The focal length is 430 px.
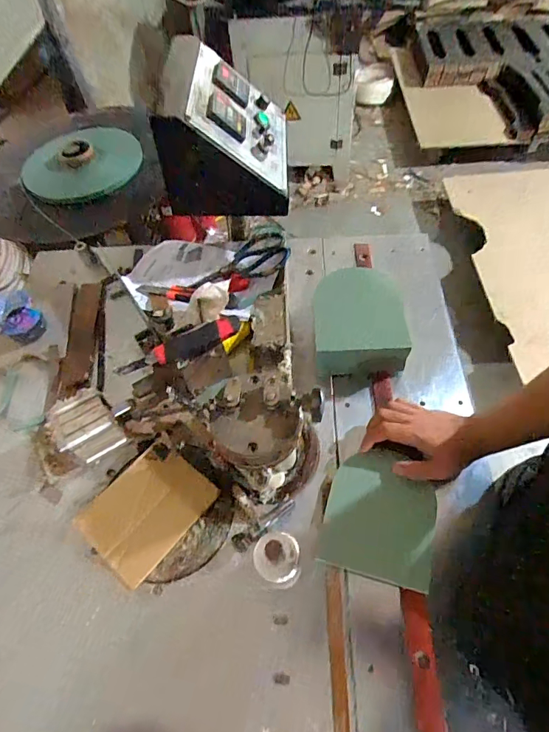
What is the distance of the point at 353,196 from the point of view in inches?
84.90

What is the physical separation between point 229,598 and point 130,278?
1.942 ft

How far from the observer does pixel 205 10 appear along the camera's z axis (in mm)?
1510

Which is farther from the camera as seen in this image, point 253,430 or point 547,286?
point 547,286

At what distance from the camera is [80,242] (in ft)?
2.866

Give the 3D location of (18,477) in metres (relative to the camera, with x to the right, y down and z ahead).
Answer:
(-0.394, 0.172, 0.657)

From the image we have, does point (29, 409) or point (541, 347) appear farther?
point (541, 347)

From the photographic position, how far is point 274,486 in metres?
0.627

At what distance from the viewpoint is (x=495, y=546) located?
1.806 feet

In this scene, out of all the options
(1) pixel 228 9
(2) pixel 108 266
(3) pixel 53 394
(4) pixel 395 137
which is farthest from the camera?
(4) pixel 395 137

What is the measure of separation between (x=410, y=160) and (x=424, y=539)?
2.270 meters

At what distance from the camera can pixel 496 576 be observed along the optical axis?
53.8 cm

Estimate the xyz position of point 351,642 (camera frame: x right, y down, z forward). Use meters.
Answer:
(0.096, 0.343, 0.530)

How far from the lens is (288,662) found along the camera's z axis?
51.9 centimetres

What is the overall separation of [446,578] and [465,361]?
115.5 cm

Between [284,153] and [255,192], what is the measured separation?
11.6cm

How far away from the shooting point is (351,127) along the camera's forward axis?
218.9 cm

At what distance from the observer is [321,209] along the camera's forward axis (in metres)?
2.219

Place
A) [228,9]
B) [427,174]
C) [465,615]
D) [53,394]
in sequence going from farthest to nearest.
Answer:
[427,174] > [228,9] > [53,394] > [465,615]

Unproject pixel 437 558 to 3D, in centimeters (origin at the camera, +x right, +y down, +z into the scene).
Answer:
(21.4, 25.3, 56.2)

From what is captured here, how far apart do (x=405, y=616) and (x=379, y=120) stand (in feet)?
8.765

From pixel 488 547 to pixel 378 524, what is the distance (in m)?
0.138
